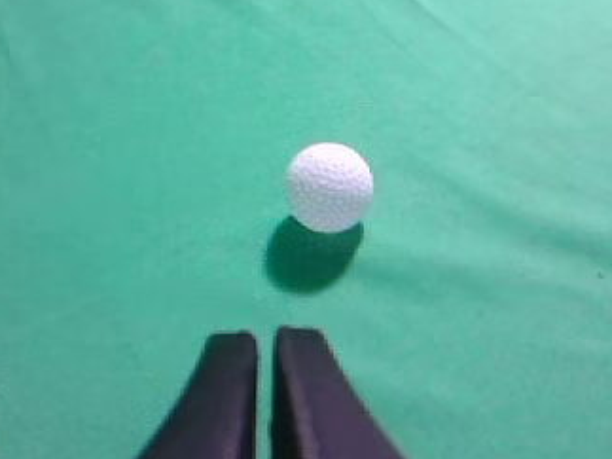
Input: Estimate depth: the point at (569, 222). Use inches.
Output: Looks like 16.6 in.
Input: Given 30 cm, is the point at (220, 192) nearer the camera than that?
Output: nope
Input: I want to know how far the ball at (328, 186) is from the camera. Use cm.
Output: Maybe 40.4 cm.
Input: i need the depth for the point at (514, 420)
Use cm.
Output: It's about 36.1 cm away.
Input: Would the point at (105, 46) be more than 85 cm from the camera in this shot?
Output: nope
